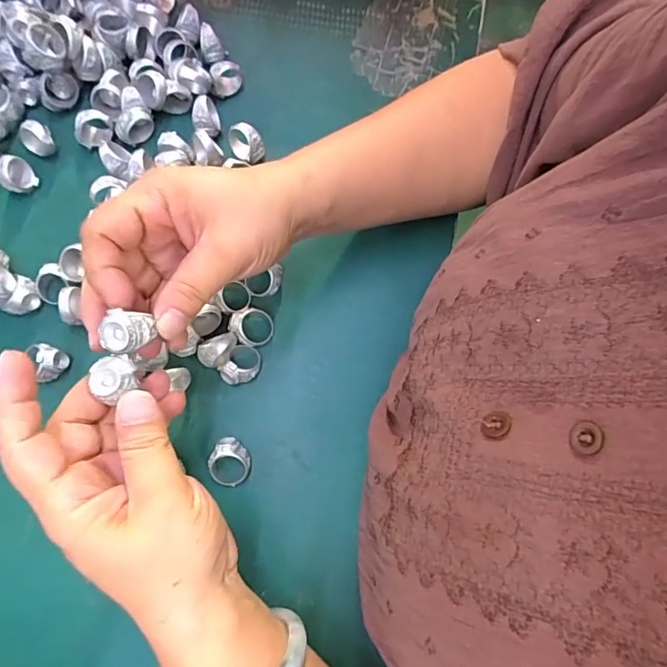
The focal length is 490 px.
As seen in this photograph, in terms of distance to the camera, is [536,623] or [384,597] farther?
[384,597]

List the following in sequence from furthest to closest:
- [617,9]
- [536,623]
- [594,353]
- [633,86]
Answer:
[617,9] → [633,86] → [594,353] → [536,623]

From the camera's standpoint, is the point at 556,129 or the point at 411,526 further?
the point at 556,129

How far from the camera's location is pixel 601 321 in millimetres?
187

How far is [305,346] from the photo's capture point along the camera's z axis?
1.119 ft

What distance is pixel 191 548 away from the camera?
204 millimetres

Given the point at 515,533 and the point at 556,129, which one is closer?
the point at 515,533

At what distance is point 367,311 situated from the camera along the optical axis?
1.154ft

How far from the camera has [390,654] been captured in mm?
232

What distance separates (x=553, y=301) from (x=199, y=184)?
17.2 cm

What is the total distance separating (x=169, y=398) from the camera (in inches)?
9.72

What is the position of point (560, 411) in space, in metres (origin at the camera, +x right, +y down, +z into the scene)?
(0.090, 0.031, 0.191)

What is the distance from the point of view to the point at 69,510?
199 mm

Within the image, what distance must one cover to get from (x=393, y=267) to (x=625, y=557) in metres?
0.242

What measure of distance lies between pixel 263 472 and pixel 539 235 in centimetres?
21.5

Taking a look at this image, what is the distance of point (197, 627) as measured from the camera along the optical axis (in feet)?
0.666

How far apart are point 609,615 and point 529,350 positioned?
0.323ft

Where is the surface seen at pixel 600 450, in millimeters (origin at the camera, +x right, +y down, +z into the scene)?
(98, 43, 175)

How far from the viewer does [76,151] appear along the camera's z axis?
0.372m

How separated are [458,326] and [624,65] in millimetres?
140

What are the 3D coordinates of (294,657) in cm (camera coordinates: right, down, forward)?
(-1.8, 14.9, 22.1)

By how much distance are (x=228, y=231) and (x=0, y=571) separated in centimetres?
25.9

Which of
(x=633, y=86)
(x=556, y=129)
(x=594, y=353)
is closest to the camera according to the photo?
(x=594, y=353)
